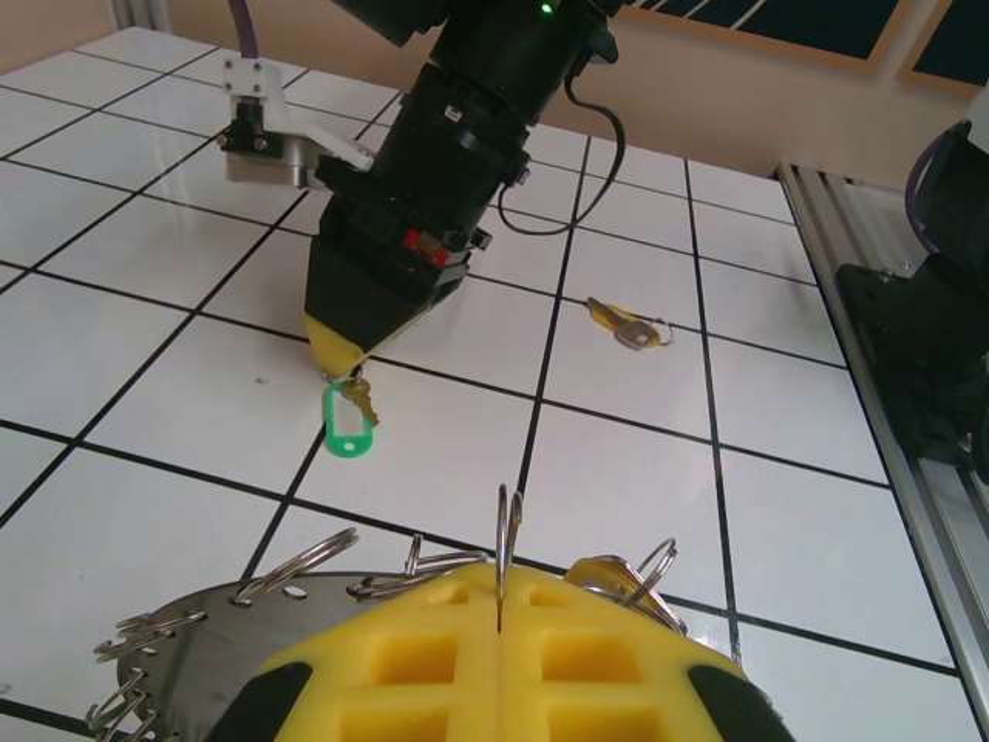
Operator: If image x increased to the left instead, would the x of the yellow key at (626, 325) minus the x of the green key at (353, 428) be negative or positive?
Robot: negative
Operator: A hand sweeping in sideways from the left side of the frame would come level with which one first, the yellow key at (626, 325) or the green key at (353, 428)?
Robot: the green key
